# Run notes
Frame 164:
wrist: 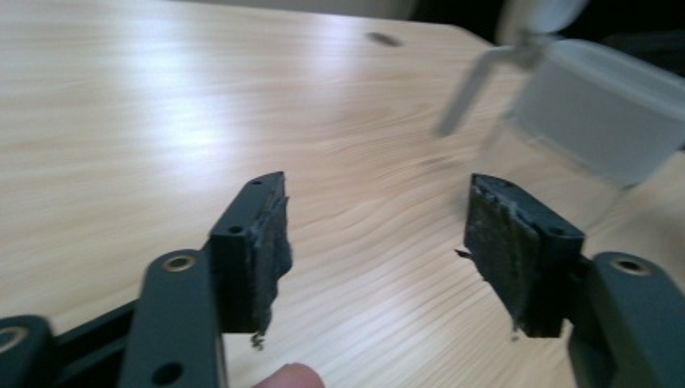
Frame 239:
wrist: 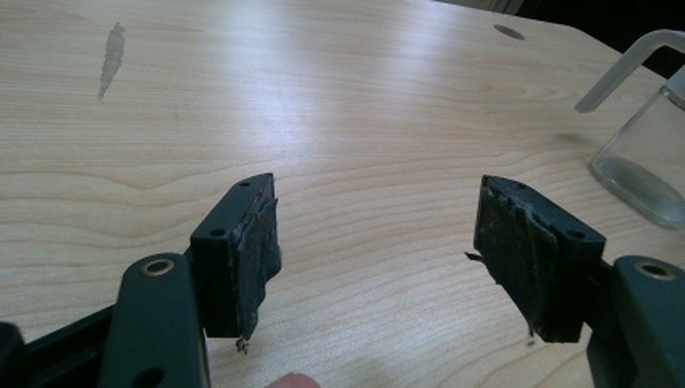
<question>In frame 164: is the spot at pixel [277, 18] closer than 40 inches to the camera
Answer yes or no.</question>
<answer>yes</answer>
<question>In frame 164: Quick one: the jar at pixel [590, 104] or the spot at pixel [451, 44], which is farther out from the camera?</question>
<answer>spot at pixel [451, 44]</answer>
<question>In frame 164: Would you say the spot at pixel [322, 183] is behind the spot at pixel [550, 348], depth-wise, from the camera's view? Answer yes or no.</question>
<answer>yes</answer>
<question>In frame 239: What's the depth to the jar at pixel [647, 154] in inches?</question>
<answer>8.7</answer>
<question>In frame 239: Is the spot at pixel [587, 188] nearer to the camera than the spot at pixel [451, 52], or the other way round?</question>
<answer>spot at pixel [587, 188]</answer>
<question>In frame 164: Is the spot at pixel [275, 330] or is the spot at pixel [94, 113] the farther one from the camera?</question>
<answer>spot at pixel [94, 113]</answer>
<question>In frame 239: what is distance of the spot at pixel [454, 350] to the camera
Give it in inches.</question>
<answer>5.0</answer>
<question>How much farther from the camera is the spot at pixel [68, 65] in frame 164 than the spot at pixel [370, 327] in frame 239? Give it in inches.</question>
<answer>4.2</answer>
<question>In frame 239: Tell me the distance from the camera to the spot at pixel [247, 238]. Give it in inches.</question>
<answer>2.9</answer>
